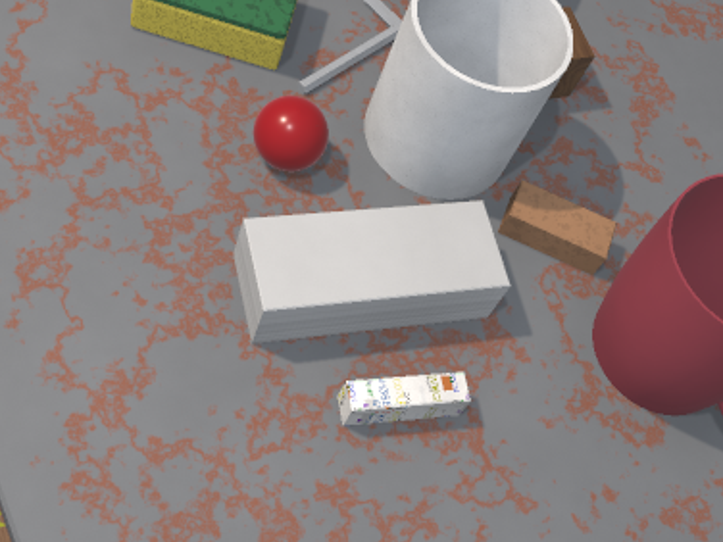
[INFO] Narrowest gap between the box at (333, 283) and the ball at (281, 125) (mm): 39
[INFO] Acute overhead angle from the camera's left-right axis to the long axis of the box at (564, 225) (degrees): 20
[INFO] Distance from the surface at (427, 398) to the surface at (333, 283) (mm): 71
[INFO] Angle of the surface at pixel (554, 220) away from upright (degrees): 89
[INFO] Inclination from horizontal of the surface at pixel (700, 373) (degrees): 87
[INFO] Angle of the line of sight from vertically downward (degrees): 33
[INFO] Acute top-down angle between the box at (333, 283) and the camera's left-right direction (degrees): 14
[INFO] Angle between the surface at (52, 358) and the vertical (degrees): 90
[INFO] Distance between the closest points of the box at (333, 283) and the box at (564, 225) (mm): 21
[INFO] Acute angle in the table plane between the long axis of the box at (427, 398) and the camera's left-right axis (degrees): 11
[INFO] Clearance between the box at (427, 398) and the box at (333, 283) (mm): 33
